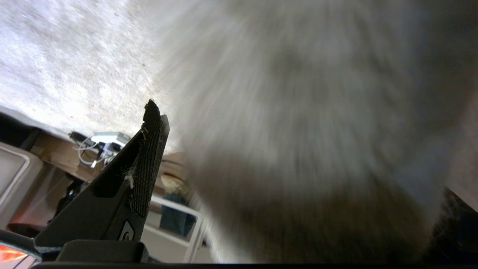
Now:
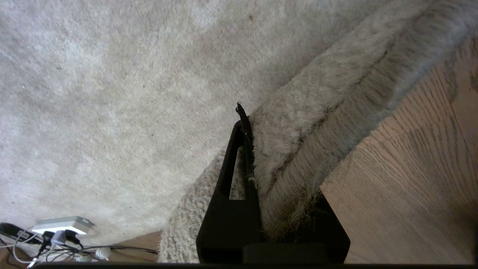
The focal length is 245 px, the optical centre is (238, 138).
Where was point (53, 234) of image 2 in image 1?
[104, 144]
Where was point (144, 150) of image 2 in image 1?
[143, 79]
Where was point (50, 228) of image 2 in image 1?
[102, 139]
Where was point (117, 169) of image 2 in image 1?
[129, 95]
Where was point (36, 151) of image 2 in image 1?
[64, 76]
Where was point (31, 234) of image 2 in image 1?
[94, 143]
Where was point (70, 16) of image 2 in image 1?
out of view
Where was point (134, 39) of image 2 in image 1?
out of view
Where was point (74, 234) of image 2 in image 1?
[119, 146]
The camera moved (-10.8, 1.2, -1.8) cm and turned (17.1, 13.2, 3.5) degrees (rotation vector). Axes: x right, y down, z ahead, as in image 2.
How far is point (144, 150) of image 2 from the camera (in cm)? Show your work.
Same point in image 1: (143, 79)
Lens distortion: small
Without the rotation = (143, 79) rotated by (-17.1, -13.2, -3.5) degrees = (72, 159)
Parallax in x = 72 - 144 = -72 px
Pixels from centre = 72 - 238 = -166 px
Depth = (focal length · move right - pixels from centre · move ahead) / parallax = (245 · (-10.8) - (-166) · (-1.8)) / (-72) = (-2646 - 298.8) / (-72) = -2944.8 / (-72) = 40.9 cm
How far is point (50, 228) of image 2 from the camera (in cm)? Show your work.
Same point in image 1: (102, 139)
Lens distortion: small
Without the rotation = (102, 139) rotated by (-17.1, -13.2, -3.5) degrees = (6, 235)
Parallax in x = 6 - 50 = -44 px
Pixels from centre = 6 - 238 = -232 px
Depth = (focal length · move right - pixels from centre · move ahead) / parallax = (245 · (-10.8) - (-232) · (-1.8)) / (-44) = (-2646 - 417.6) / (-44) = -3063.6 / (-44) = 69.6 cm
